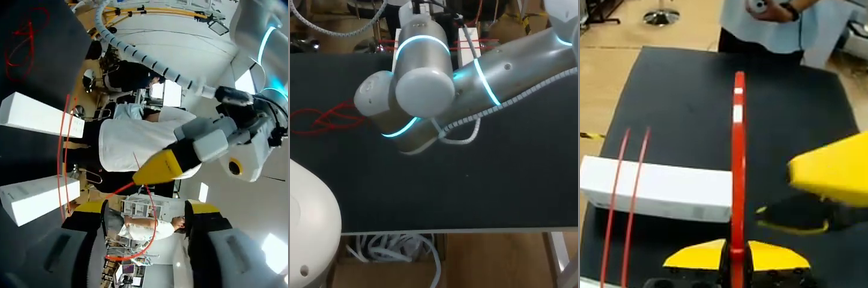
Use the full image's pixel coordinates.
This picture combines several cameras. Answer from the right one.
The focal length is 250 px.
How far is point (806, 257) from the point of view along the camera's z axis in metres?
0.451

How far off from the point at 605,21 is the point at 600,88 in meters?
0.969

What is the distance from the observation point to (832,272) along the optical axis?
435 millimetres

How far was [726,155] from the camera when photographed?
1.834 ft

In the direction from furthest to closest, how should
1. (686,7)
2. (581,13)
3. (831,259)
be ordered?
(686,7) > (581,13) > (831,259)

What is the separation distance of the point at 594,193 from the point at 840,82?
2.645 ft

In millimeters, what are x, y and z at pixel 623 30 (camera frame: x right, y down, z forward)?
(-980, -1070, 2030)

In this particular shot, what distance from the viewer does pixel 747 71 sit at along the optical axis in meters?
0.727

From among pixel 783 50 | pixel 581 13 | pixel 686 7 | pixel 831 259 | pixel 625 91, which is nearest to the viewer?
pixel 831 259

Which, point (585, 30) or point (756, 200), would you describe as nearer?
point (756, 200)

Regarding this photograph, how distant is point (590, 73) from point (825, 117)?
177.6cm

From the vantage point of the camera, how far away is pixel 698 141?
0.568 meters

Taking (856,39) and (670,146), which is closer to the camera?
(670,146)

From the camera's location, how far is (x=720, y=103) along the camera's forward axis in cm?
64.1

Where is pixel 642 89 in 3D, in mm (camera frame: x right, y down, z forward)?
(-222, -146, 632)

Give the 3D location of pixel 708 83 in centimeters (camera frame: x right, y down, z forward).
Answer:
(-4.3, -16.9, 67.6)

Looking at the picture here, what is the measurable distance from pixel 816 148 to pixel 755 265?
57.2 centimetres

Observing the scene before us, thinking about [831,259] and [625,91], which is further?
[625,91]

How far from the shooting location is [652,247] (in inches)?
16.80

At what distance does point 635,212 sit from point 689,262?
40.5 cm

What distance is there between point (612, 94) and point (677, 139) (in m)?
1.300

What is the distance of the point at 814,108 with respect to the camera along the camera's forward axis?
2.237 ft

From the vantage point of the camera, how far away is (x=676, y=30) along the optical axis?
6.888ft
